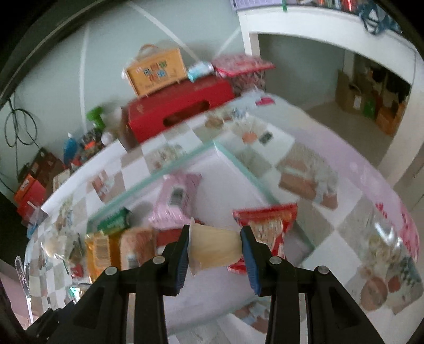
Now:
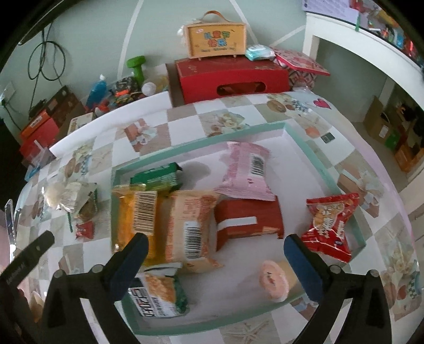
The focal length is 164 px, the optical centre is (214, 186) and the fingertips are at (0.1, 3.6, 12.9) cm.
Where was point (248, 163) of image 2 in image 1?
[167, 196]
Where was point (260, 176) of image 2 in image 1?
[177, 206]
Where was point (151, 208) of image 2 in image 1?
[106, 249]
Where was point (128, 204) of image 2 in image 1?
[91, 249]
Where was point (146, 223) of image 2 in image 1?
[104, 261]
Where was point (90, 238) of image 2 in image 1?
[81, 276]
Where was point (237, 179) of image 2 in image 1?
[158, 213]
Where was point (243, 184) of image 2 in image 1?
[165, 217]
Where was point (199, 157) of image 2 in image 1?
[146, 195]
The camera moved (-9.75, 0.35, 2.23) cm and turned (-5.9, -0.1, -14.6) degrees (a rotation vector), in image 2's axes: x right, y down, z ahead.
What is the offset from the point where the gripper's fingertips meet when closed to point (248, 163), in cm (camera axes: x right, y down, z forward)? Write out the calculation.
Match in image 1: (167, 196)
Lens distortion: small
With the camera's turn undone = (167, 196) rotated by (5.9, 0.1, 14.6) degrees = (168, 167)
Shift in x = 168 - 248 = -80 px
Pixels from centre = 168 - 214 = -46 px
Depth = (focal length × move right - pixels from centre × move ahead) / shift = (164 × (-9.75) - (-46) × 2.23) / (-80) = (-1599 - (-102.58)) / (-80) = -1496.42 / (-80) = 18.7 cm
Right of the camera = (x - centre x) × depth / focal length = (248 - 214) × 18.7 / 164 = 3.9 cm
Down from the camera = (y - centre y) × depth / focal length = (163 - 186) × 18.7 / 164 = -2.6 cm
From the fingertips = (right, down, depth) - fingertips = (3.9, -2.6, 18.7) - (0.1, 3.6, 12.9) = (3.8, -6.2, 5.8) cm
Is that point where the fingertips would close? no
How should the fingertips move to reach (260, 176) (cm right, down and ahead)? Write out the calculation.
Match in image 1: (177, 206)
Lens distortion: small
With the camera's turn undone = (177, 206) rotated by (5.9, 0.1, 14.6) degrees = (176, 179)
Shift in x = 176 - 260 = -84 px
Pixels from centre = 176 - 214 = -38 px
Depth = (focal length × move right - pixels from centre × move ahead) / shift = (164 × (-9.75) - (-38) × 2.23) / (-84) = (-1599 - (-84.74)) / (-84) = -1514.26 / (-84) = 18.0 cm
Right of the camera ≈ 5.2 cm
Down from the camera ≈ -1.2 cm
From the fingertips = (right, down, depth) - fingertips = (5.2, -1.2, 18.0) - (0.1, 3.6, 12.9) = (5.1, -4.8, 5.1) cm
Is that point where the fingertips would close? no
